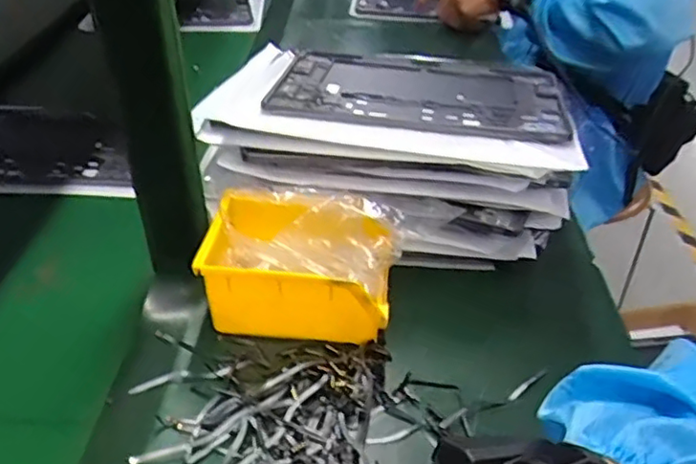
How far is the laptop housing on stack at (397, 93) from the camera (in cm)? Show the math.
Opposite edges: (276, 83), (567, 113)
True size: about 27.0 cm
Apparent size = sqrt((567 - 276)^2 + (113 - 83)^2) = 293 px
Focal length: about 630 px
Distance from the camera = focal length * true size / apparent size = 630 * 27.0 / 293 = 58.1 cm
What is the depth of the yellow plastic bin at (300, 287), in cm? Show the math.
Opposite edges: (192, 265), (391, 265)
True size: about 15.5 cm
Apparent size = 391 - 192 = 199 px
Distance from the camera = focal length * true size / apparent size = 630 * 15.5 / 199 = 49.1 cm
